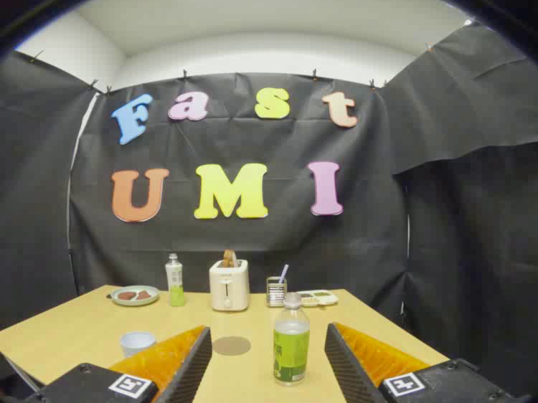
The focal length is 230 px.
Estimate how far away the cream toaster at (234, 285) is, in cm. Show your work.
Physical size ≈ 13.2 cm
Endpoints: (210, 286), (249, 285)
Size in pixels = sqrt((249 - 210)^2 + (286 - 285)^2) = 39 px
Distance = focal length * physical size / size in pixels = 230 * 13.2 / 39 = 77.8 cm
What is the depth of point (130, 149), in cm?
100.4
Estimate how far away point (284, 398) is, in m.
0.301
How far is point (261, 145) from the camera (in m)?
1.081
